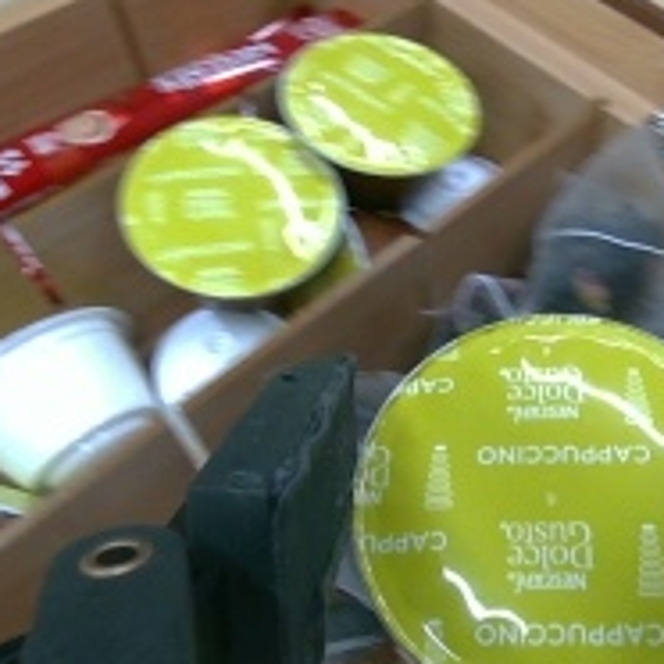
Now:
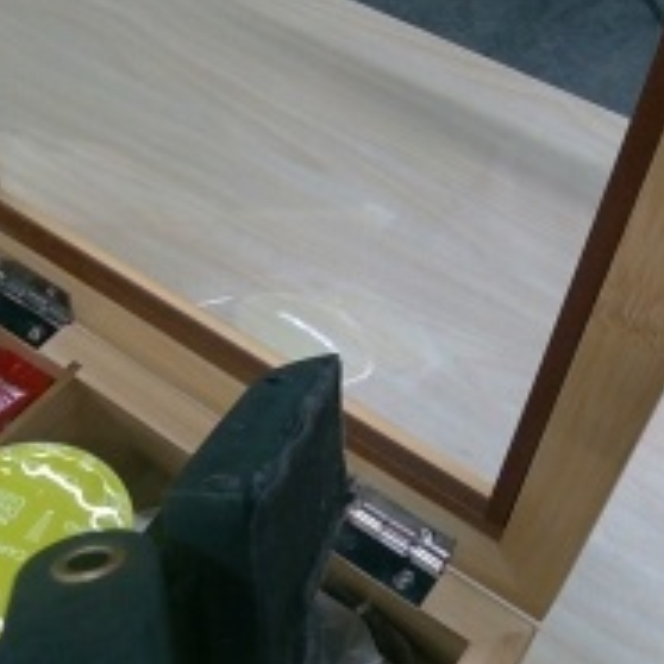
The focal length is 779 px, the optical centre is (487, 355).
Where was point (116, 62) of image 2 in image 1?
out of view
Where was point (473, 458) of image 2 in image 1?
out of view
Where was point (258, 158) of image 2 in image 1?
out of view
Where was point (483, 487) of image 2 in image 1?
out of view
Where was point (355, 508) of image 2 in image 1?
out of view
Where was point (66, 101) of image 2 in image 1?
out of view
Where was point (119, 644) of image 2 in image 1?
on the gripper
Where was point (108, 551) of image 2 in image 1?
on the gripper
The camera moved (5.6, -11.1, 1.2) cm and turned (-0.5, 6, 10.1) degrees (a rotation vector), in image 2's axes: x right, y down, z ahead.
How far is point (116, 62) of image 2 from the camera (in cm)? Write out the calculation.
Match in image 1: out of view, so can't triangulate
Estimated depth ≈ 20.0 cm
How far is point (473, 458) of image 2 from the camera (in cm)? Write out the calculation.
Match in image 1: out of view, so can't triangulate
Estimated depth ≈ 19.0 cm
